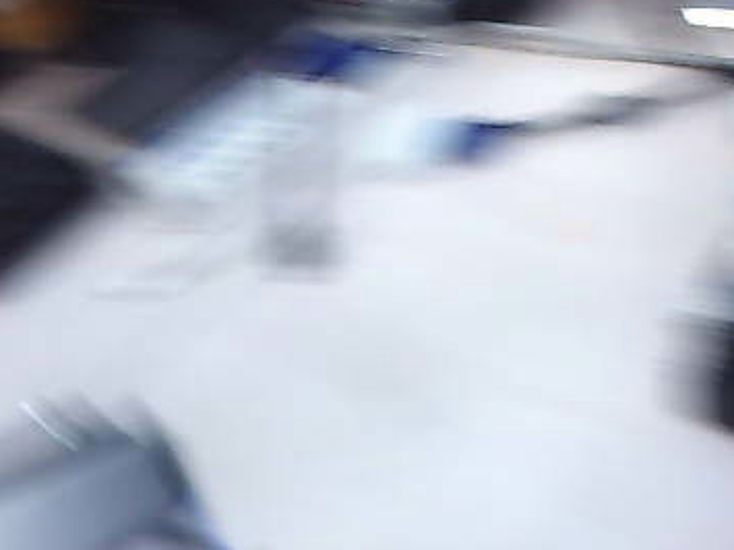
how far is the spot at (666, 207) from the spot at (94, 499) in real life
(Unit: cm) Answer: 38.8 centimetres
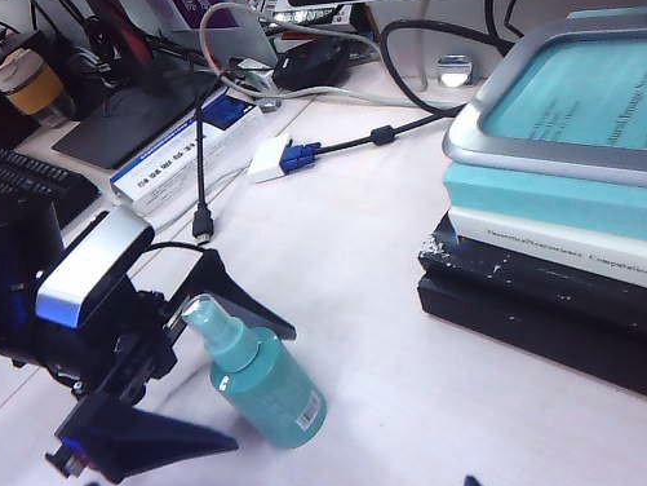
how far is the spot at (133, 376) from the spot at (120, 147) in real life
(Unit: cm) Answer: 53.8 centimetres
